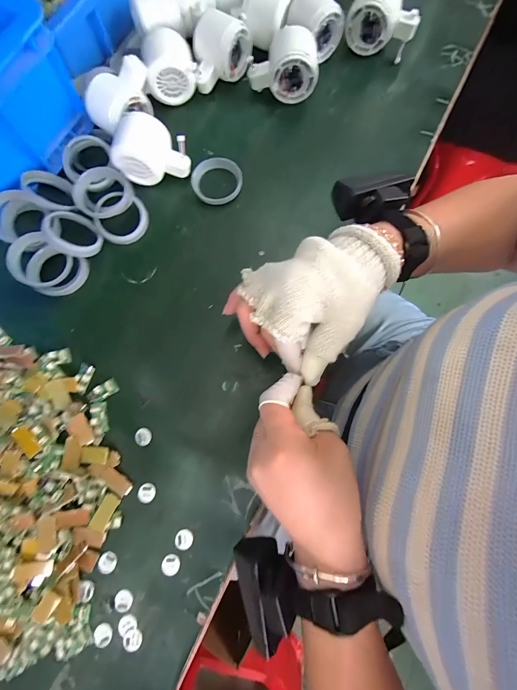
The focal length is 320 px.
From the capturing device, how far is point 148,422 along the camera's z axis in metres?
0.328

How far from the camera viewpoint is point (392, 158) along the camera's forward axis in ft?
1.416

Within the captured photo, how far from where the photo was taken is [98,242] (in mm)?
360

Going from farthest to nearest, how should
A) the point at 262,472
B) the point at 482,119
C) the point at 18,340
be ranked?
the point at 482,119 > the point at 18,340 > the point at 262,472

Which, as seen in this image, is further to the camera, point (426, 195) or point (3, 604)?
point (426, 195)

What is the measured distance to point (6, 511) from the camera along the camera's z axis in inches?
11.87

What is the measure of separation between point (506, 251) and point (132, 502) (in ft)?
1.431

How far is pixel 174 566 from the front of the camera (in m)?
0.301

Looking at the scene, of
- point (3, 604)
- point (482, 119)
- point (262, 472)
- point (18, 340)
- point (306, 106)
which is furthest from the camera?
point (482, 119)

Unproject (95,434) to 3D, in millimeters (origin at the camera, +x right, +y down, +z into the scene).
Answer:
(-168, 93, 327)

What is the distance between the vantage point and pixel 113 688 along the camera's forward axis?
28.2 cm

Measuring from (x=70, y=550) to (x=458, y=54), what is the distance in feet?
2.501

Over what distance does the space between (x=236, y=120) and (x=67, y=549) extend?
0.541 metres

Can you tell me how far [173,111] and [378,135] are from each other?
0.905 feet

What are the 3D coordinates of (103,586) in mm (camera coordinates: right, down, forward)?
(-148, 230, 301)

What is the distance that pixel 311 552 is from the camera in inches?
8.42

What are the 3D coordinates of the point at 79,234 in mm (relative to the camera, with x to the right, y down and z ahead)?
(-222, -137, 393)

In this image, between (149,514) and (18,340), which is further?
(18,340)

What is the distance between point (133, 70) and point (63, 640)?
595mm

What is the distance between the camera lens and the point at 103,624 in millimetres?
295

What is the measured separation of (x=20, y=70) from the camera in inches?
12.14

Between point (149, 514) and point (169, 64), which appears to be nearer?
point (149, 514)

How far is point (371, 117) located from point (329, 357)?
36.6 centimetres
